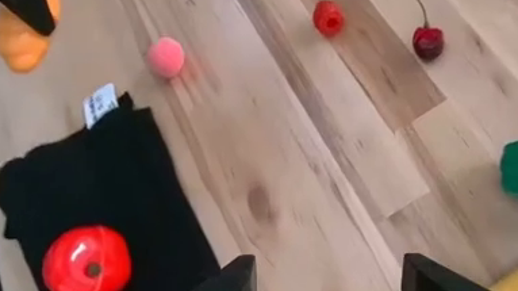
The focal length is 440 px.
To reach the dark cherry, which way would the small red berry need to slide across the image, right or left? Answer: Right.
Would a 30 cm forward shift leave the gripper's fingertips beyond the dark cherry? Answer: Yes.
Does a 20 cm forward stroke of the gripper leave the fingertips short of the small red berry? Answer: Yes.
